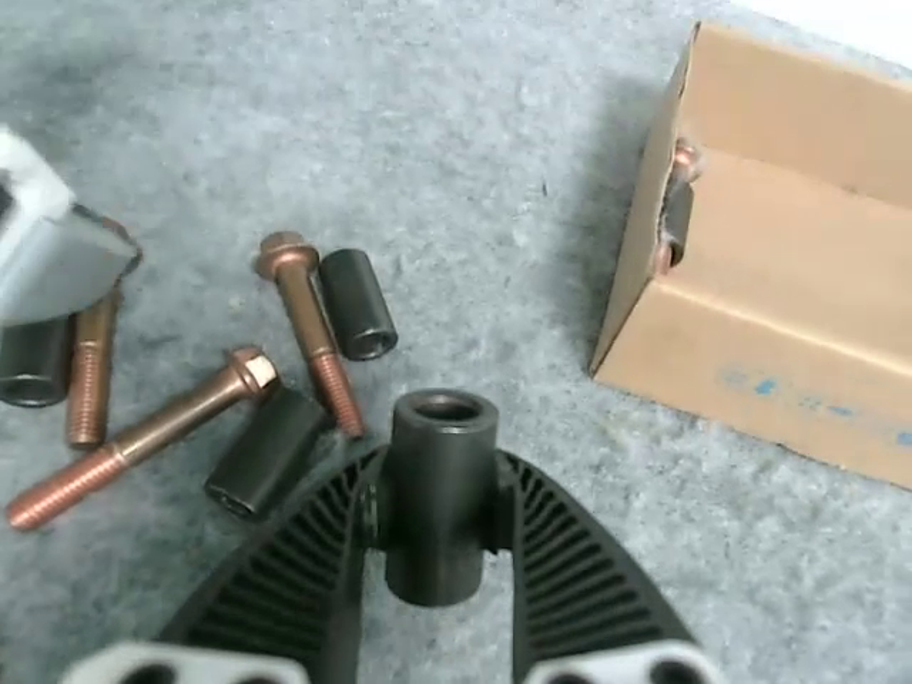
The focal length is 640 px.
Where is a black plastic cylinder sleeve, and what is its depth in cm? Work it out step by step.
Pixel: (359, 317)
Edges: (335, 251), (375, 358)
Apparent span = sqrt((375 - 335)^2 + (358 - 251)^2) = 114 px
Real span ≈ 3.8 cm
Depth = focal length * real span / apparent span = 640 * 3.8 / 114 = 21.3 cm
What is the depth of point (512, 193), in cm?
26.7
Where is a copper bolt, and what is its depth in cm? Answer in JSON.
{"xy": [248, 374], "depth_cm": 18.9}
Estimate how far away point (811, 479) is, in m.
0.21
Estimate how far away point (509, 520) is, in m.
0.12
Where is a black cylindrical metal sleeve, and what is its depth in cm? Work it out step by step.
Pixel: (267, 459)
Edges: (231, 510), (313, 399)
Apparent span = sqrt((313 - 231)^2 + (510 - 399)^2) = 138 px
Real span ≈ 3.7 cm
Depth = focal length * real span / apparent span = 640 * 3.7 / 138 = 17.2 cm
